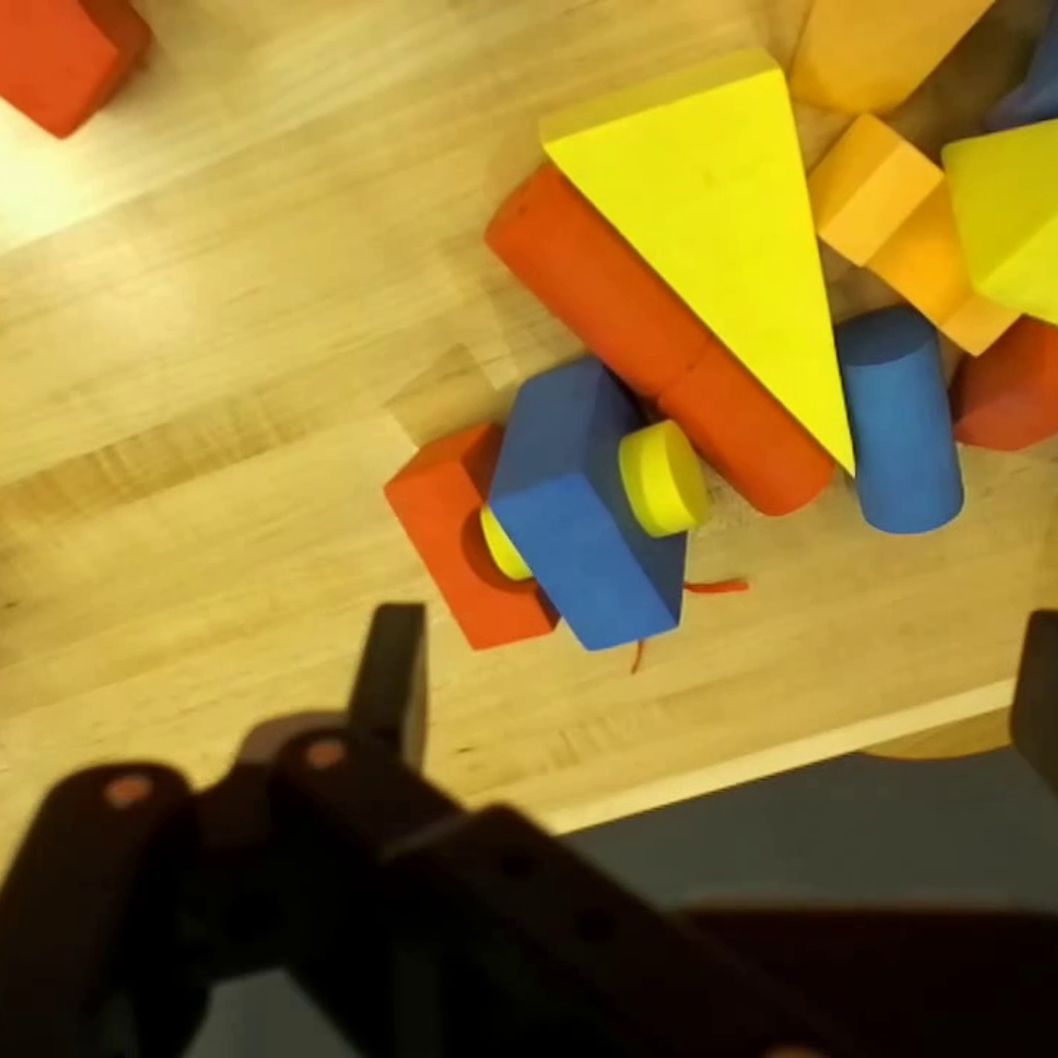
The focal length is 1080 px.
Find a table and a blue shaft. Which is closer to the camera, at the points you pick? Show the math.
Table: pixel (171, 617), depth ≈ 48.0 cm
Blue shaft: pixel (904, 435), depth ≈ 38.3 cm
Compare the depths: 38.3 < 48.0
Closer: blue shaft
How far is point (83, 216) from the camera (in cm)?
37.5
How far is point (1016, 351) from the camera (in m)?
0.375
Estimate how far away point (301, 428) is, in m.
0.426
